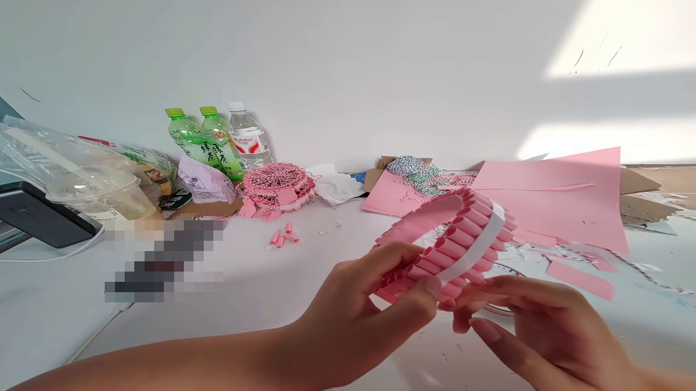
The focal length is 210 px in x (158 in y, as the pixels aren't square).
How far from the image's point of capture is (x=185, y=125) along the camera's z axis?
446 millimetres

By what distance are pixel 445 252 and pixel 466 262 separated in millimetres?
12

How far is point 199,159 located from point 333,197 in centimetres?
33.5

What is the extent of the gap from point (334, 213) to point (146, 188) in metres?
0.34

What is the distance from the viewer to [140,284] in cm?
24.5

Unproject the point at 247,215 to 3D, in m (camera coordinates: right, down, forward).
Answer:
(-0.194, 0.053, 0.383)

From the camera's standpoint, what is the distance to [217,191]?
380 mm

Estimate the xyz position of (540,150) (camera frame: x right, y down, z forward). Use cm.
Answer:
(50.5, -15.4, 58.6)

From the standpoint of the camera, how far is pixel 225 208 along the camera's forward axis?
0.41 metres

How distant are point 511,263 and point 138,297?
1.648ft

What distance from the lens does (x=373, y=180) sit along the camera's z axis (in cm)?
49.5

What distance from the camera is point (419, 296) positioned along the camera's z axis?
3.63 inches

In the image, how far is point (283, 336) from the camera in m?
0.10

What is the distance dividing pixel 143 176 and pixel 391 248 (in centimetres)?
45.5

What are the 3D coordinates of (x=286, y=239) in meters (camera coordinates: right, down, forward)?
(-0.100, 0.094, 0.319)

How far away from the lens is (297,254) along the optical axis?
11.56 inches

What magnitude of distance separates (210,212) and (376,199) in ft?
1.10

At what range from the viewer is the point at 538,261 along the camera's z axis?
0.28m
